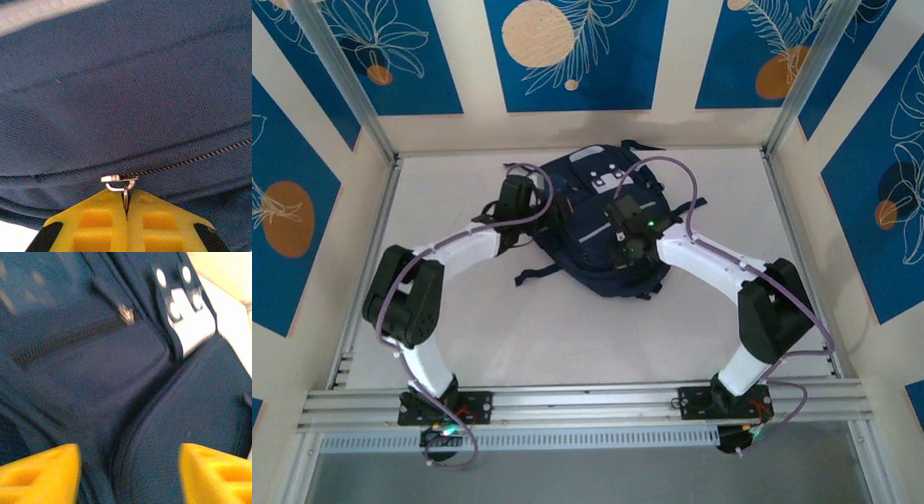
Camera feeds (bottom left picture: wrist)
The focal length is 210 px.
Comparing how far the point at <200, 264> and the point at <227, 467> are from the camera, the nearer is the point at <227, 467>.
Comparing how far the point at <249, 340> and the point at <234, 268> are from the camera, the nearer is the point at <234, 268>.
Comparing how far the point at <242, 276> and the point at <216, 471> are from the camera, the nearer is the point at <216, 471>.
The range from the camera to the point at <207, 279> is 53 centimeters.
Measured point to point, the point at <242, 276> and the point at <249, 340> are 18 centimeters apart.
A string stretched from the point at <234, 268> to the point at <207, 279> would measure 6 centimeters.
